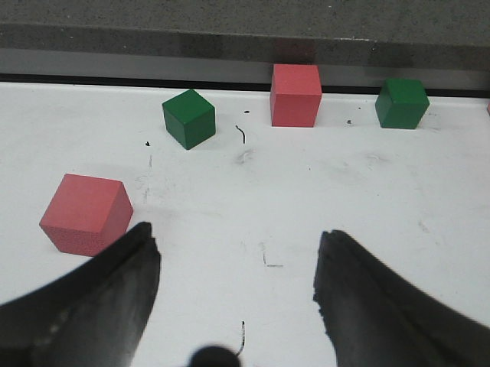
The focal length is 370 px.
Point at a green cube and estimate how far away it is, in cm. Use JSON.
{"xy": [187, 112], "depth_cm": 45.6}
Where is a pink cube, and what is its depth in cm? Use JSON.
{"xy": [296, 86], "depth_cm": 47.8}
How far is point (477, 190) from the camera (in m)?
0.466
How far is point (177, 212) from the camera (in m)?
0.427
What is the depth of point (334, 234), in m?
0.108
